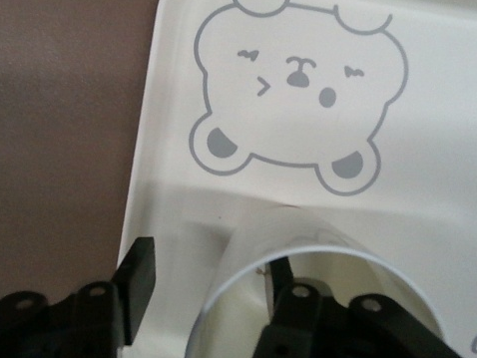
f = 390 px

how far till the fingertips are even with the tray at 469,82 3 cm.
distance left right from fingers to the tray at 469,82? 12 cm right.
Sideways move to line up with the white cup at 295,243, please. 3 cm right.
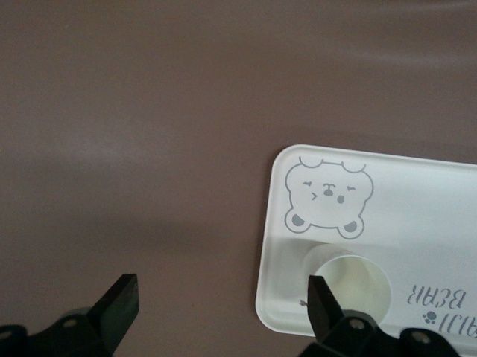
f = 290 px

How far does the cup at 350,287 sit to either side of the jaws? 14 cm right.
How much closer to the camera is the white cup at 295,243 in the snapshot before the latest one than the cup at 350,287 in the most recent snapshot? 21 cm.
